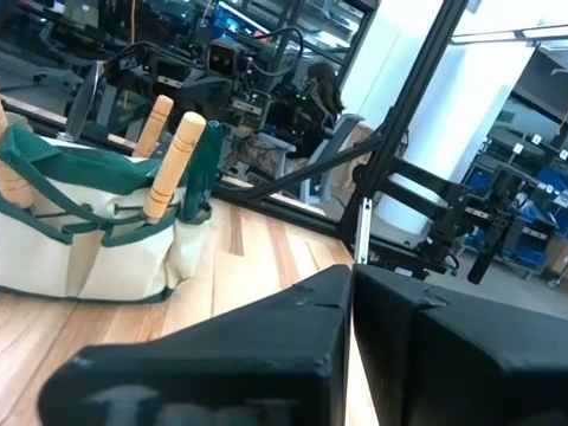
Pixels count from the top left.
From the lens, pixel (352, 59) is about 470cm away.
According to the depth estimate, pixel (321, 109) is 202cm from the camera.
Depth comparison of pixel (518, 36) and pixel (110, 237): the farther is pixel (518, 36).
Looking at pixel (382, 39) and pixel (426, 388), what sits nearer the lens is pixel (426, 388).
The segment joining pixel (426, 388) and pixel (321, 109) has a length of 205cm.
